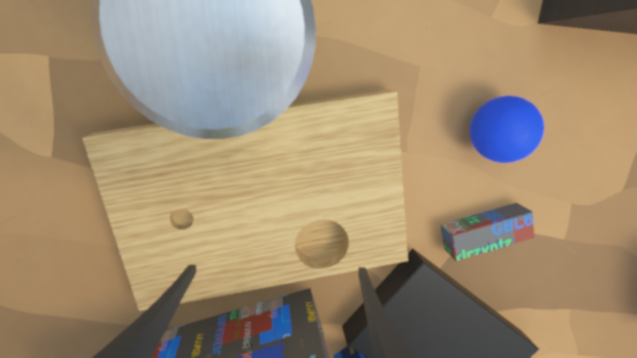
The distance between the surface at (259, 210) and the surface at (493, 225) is 16.2 centimetres.
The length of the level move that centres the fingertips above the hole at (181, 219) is 5.8 centimetres.
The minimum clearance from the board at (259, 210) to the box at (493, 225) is 3.2 centimetres.
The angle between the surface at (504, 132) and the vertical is 54 degrees.
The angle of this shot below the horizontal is 72 degrees.
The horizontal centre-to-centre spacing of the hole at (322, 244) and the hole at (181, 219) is 9.2 centimetres.
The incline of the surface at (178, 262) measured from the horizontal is 0 degrees.
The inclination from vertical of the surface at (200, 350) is 0 degrees.
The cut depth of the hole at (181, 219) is 0.6 centimetres.
